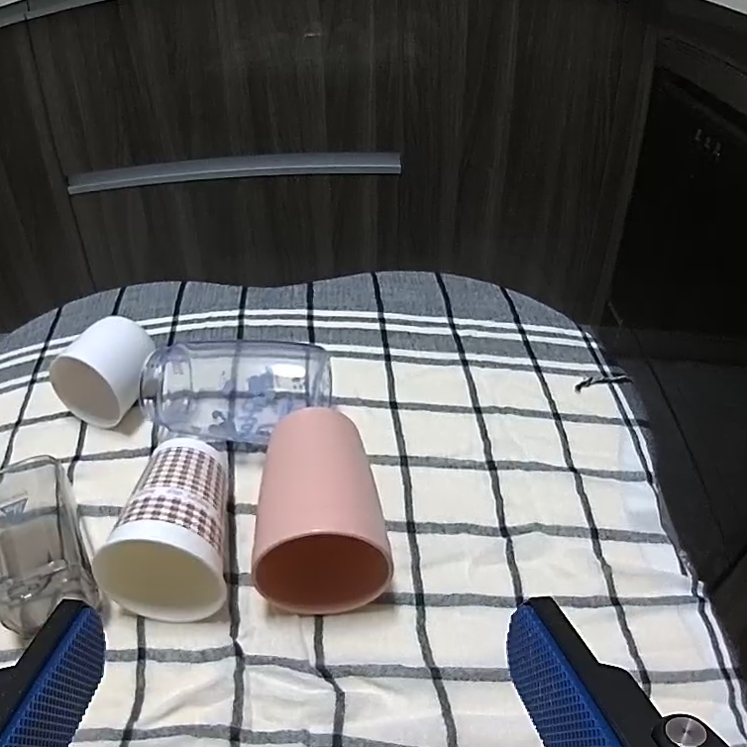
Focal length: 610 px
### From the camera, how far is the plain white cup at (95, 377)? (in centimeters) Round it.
41 cm

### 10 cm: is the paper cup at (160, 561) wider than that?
no

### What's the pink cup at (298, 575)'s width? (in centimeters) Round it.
7 cm

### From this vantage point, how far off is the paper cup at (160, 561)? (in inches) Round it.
12 in

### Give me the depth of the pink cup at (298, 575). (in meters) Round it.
0.33 m

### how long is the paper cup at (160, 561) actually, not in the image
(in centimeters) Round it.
10 cm

